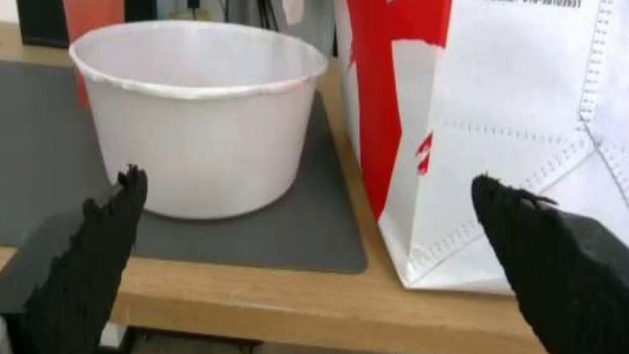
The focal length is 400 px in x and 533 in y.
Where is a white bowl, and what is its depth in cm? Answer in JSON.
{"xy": [200, 103], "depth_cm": 27.9}
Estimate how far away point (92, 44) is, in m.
0.371
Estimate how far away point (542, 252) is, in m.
0.094
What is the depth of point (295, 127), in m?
0.340
